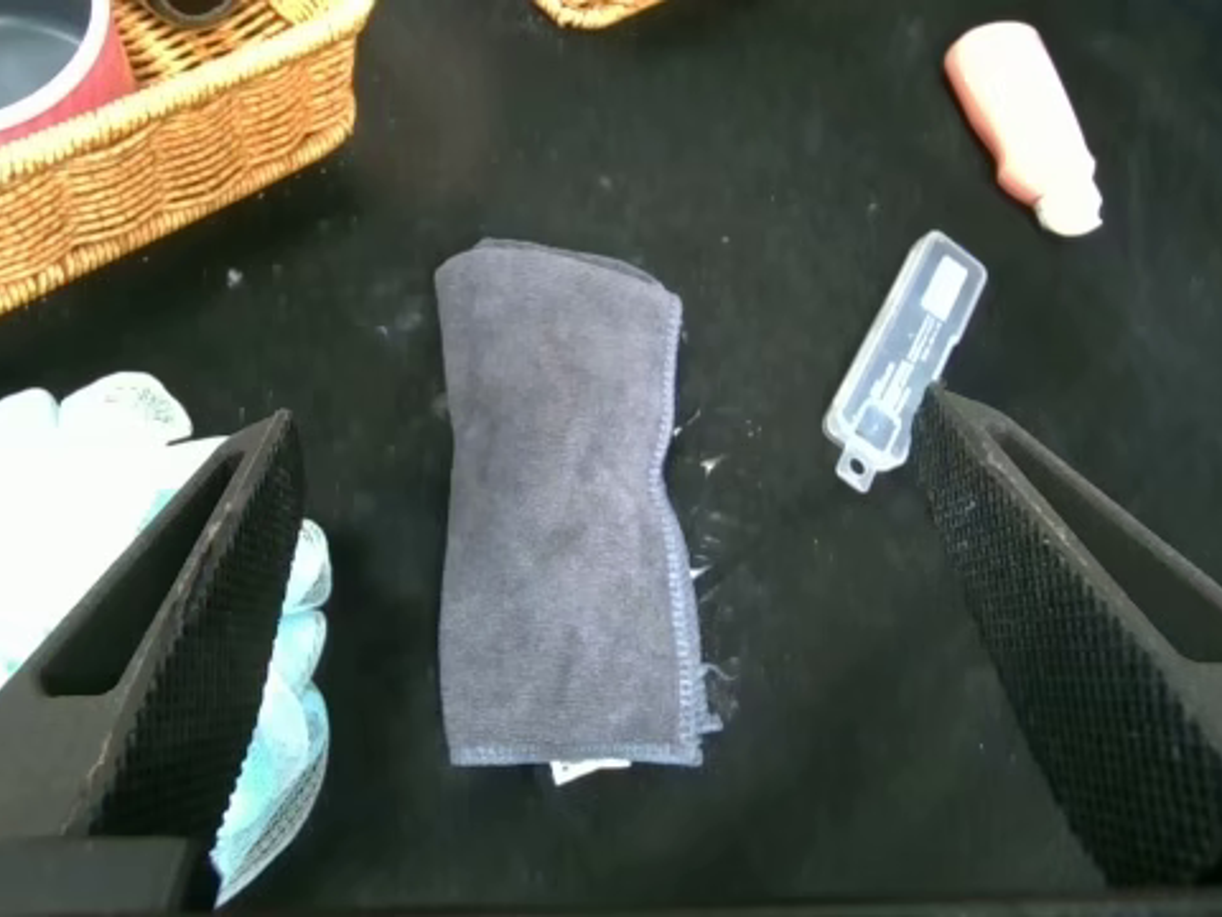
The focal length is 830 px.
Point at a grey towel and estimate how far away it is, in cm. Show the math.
Pixel: (571, 676)
Endpoints: (572, 252), (578, 756)
Size in pixels = sqrt((578 - 572)**2 + (756 - 252)**2) = 504 px
Physical size ~ 17.2 cm
Depth = focal length * physical size / size in pixels = 830 * 17.2 / 504 = 28.3 cm
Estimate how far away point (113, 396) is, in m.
0.205
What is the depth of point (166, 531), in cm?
9.1
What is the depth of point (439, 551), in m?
0.287
